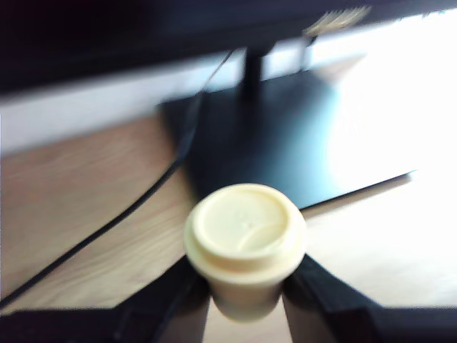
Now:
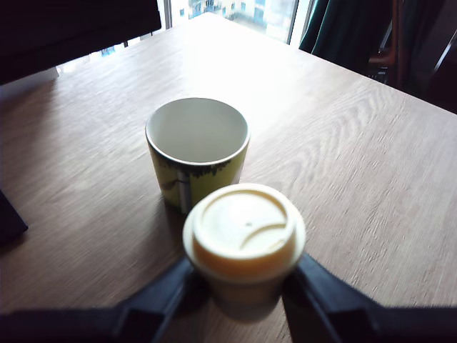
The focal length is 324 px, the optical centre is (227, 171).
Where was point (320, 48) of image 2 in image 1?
out of view
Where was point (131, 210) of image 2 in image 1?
out of view
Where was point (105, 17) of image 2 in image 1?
out of view
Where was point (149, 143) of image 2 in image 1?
out of view
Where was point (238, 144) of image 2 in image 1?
out of view
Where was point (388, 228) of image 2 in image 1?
out of view
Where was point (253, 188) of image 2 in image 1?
moved
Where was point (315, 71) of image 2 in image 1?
out of view
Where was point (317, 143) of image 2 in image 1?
out of view
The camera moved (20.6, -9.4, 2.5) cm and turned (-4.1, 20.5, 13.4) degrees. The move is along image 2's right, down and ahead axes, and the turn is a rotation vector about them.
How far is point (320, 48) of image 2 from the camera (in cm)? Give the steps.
In image 1: out of view, so can't triangulate
Estimated depth ~ 110.5 cm
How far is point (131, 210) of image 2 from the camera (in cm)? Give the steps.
In image 1: out of view, so can't triangulate
Estimated depth ~ 29.5 cm
